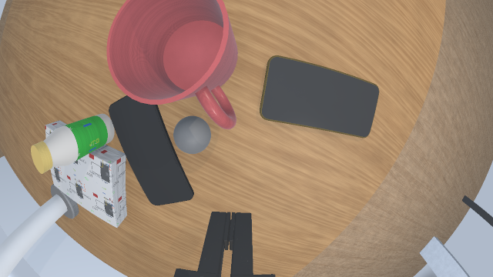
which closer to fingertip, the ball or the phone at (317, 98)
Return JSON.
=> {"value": "ball"}
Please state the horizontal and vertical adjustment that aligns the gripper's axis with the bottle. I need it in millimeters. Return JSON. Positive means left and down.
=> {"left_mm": 171, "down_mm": -51}
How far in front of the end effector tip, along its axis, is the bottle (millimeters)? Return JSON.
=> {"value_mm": 18}
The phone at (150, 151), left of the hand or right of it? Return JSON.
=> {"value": "left"}
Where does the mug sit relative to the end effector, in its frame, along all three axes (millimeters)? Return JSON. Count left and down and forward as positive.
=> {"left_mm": 68, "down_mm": -130, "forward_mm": 91}
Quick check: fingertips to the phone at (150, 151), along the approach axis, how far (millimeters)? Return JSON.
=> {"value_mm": 86}
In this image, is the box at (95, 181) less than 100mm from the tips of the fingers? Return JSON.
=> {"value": false}
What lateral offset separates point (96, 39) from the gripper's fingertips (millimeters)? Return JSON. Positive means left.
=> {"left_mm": 198}
